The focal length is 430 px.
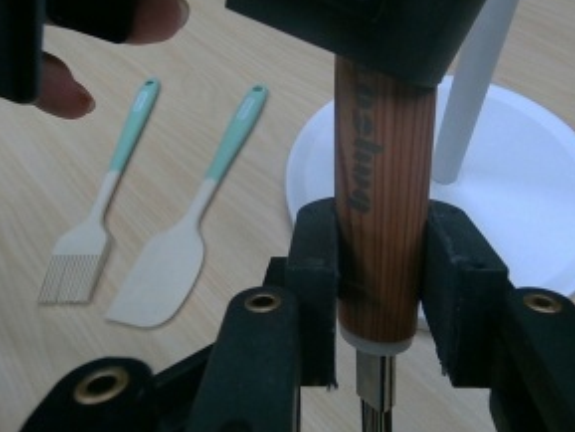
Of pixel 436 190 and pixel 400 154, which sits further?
pixel 436 190

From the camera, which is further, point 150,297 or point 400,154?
point 150,297

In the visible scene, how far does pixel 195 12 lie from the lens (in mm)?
446

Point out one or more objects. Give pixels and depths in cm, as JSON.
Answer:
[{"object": "spatula", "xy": [188, 237], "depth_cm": 28.1}, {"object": "brush", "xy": [82, 243], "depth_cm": 28.2}]

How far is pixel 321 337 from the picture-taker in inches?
2.82

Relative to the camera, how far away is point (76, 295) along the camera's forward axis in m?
0.263

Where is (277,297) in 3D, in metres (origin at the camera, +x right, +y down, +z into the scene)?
(-0.001, 0.013, 0.070)

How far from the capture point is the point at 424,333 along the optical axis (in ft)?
0.746

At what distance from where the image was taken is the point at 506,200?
0.258m

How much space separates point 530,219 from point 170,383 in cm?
24.6

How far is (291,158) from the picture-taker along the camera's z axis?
0.976ft

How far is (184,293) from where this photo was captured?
10.20 inches

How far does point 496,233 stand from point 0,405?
0.916ft

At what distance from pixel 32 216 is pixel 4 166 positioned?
0.199 feet

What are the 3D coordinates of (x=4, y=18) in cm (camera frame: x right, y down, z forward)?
(-6.0, -4.2, 9.9)

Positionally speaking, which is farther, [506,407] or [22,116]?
[22,116]

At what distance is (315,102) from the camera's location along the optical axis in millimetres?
347

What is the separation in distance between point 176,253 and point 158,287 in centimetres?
2.3
